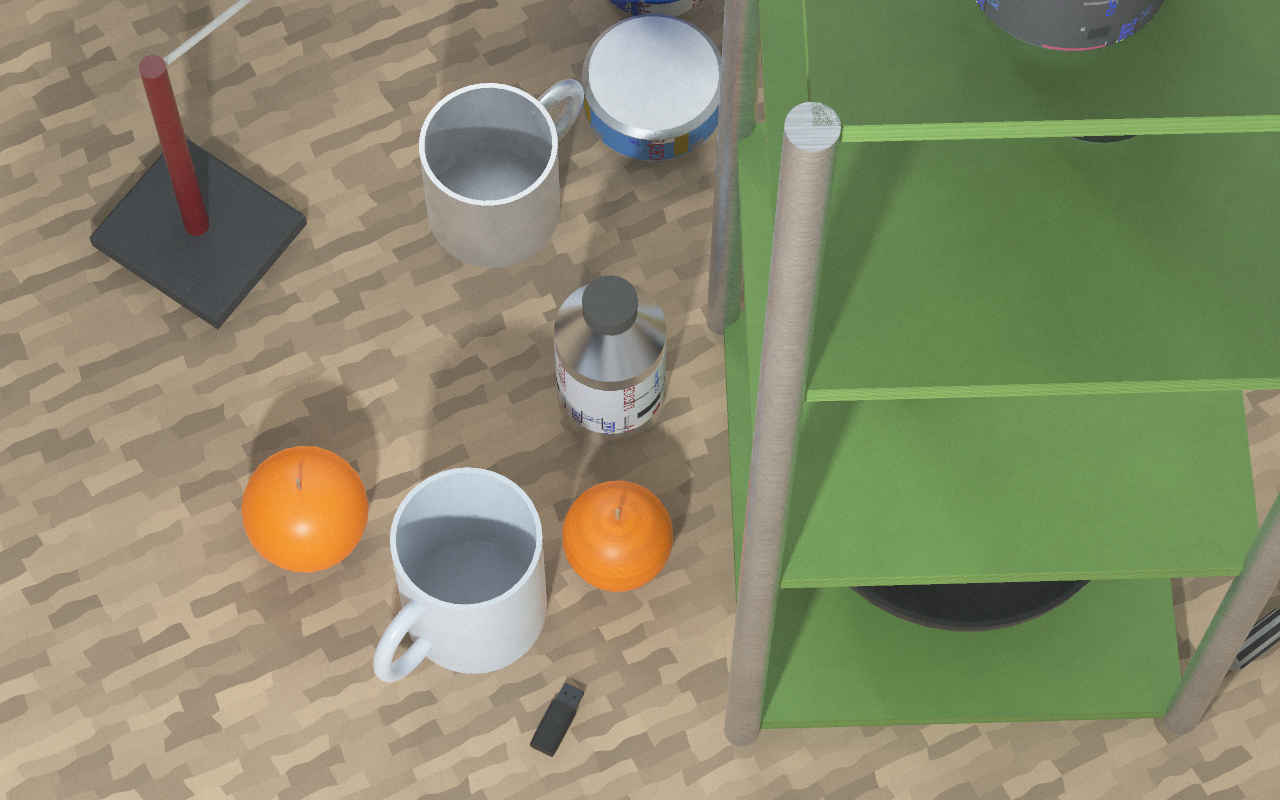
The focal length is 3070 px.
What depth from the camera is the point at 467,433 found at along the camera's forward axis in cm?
175.7

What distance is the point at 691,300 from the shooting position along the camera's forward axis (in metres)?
1.791

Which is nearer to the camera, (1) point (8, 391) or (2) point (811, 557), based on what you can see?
(2) point (811, 557)

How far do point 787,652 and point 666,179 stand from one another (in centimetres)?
30.7

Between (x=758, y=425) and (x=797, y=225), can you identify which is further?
(x=758, y=425)

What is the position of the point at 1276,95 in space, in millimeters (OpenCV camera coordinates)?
(220, -105, 1060)

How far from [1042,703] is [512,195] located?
433mm

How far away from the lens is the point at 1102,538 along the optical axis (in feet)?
4.850

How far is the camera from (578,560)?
168.3cm

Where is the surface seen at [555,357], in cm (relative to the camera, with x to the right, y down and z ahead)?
(-4.7, -2.4, 170.9)

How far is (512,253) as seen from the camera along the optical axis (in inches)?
70.30

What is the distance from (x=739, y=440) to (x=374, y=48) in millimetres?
340

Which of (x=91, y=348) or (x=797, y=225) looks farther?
(x=91, y=348)

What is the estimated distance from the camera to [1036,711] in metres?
1.679

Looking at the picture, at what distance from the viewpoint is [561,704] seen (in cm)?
168.4

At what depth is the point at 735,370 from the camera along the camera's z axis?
176.0 cm

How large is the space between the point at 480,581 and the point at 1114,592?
0.353 m

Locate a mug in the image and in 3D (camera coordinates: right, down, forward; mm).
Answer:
[465, 562], at (-98, 91, 1721)
